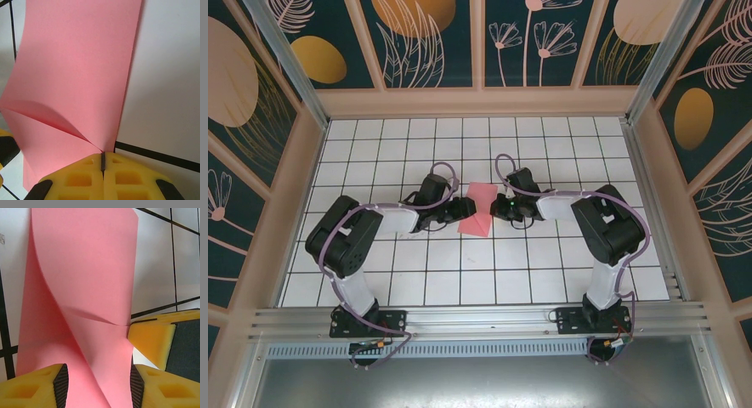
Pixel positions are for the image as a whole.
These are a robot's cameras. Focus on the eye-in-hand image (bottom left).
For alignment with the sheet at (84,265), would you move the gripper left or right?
left
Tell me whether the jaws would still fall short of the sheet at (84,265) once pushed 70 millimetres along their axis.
no
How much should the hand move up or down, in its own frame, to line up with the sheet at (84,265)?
up by 43 millimetres
